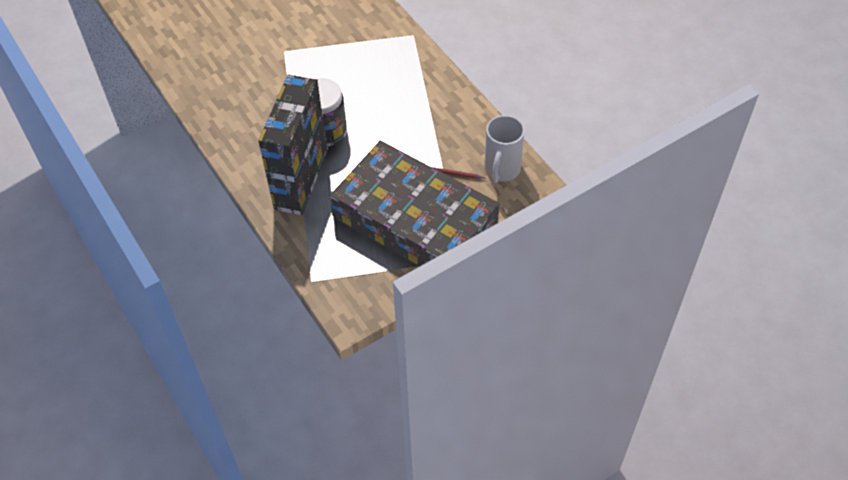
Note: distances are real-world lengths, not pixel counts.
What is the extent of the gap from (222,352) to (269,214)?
79.1 cm

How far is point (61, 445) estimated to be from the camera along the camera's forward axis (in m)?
2.444

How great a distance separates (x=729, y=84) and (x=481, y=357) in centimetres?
190.4

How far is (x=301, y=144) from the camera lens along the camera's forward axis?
179.0cm

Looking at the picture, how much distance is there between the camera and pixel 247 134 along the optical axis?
199.6cm

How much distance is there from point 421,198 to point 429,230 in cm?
6.9

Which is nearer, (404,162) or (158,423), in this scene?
(404,162)

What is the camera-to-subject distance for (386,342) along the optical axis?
258.7 cm

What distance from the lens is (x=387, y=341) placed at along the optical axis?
8.492ft

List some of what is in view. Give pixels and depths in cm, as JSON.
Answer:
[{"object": "mug", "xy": [504, 155], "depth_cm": 186.1}]

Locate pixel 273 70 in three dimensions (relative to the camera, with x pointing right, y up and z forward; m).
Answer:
(-0.301, 0.339, 2.089)

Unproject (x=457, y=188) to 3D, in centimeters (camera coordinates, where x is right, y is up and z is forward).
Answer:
(5.9, 9.0, 182.9)

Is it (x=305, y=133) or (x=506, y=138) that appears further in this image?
(x=506, y=138)

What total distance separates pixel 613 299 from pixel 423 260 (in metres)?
0.362

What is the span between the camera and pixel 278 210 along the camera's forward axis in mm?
1891

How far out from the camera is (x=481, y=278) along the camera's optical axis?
126.9 cm

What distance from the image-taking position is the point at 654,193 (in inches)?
54.41

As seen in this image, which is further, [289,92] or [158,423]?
[158,423]
